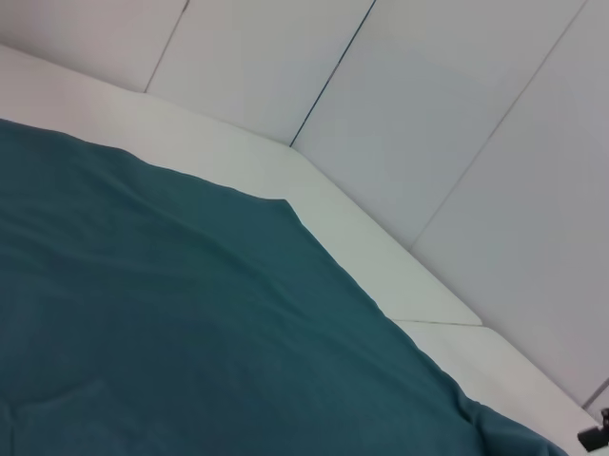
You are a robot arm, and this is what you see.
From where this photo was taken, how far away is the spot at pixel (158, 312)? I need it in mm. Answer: Depth: 466 mm.
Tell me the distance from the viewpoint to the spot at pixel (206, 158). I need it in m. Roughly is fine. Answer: The camera is 0.89 m from the spot at pixel (206, 158).
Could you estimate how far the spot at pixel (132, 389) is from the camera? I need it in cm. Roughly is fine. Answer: It's 38 cm away.
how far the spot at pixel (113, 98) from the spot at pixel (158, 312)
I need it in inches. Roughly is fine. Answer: Looks like 21 in.
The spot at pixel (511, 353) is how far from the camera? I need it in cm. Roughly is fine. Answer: About 87 cm.
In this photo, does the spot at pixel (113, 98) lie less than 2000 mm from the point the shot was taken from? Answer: yes
